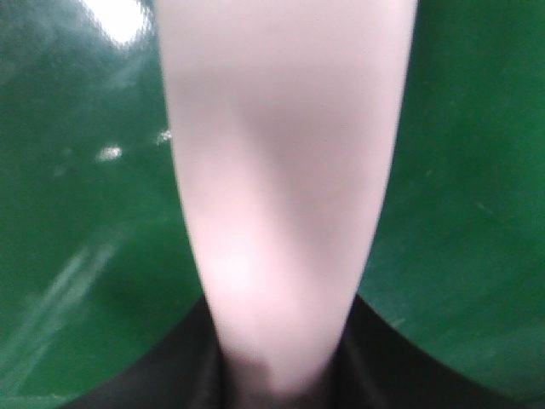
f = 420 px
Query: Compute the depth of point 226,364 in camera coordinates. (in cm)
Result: Roughly 8.7 cm.
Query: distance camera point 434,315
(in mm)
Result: Roughly 158 mm.
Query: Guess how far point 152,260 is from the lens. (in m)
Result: Roughly 0.140 m.
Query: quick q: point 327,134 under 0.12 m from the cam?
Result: Yes.
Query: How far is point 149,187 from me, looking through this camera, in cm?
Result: Roughly 13.0 cm.
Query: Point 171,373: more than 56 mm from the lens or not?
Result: Yes.
